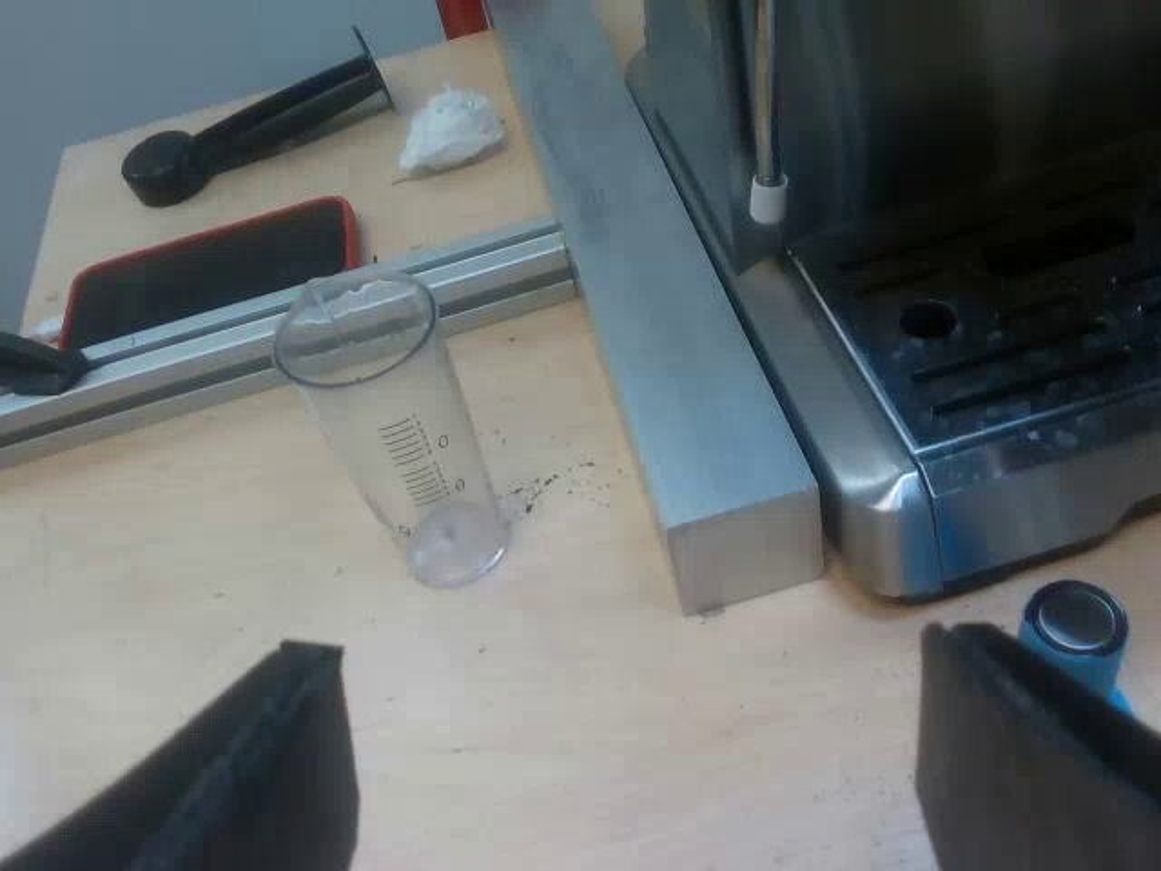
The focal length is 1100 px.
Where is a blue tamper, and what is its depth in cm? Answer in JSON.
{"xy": [1074, 626], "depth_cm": 28.3}
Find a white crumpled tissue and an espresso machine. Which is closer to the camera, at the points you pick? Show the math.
White crumpled tissue: pixel (450, 127), depth ≈ 59.2 cm
Espresso machine: pixel (980, 363), depth ≈ 36.4 cm
Depths: 36.4 < 59.2
Closer: espresso machine
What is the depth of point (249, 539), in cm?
45.4
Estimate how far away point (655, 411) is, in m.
0.389
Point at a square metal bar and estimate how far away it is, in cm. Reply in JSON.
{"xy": [672, 327], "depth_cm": 41.5}
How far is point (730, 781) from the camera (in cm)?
34.7
